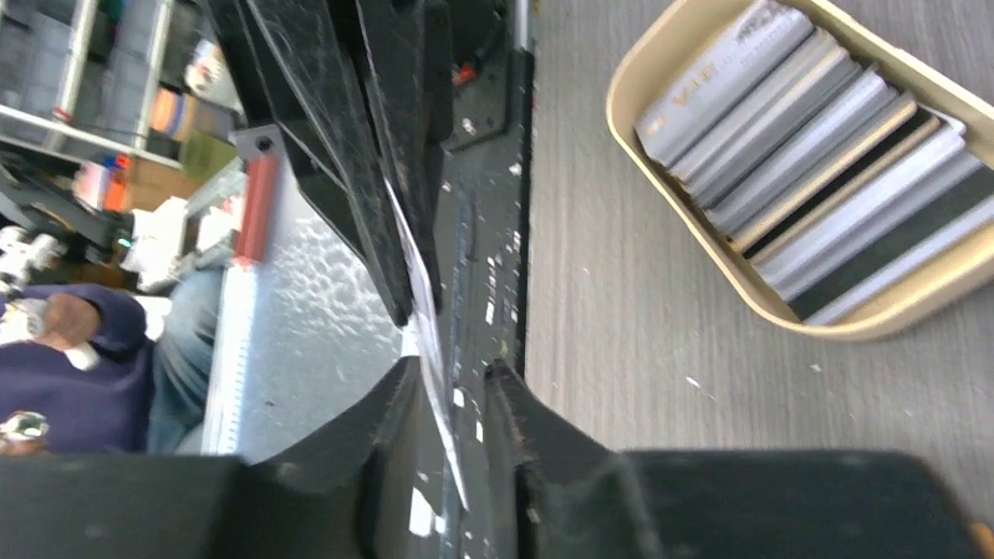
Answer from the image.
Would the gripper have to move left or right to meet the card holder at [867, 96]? right
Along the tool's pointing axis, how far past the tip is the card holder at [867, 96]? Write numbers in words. five inches
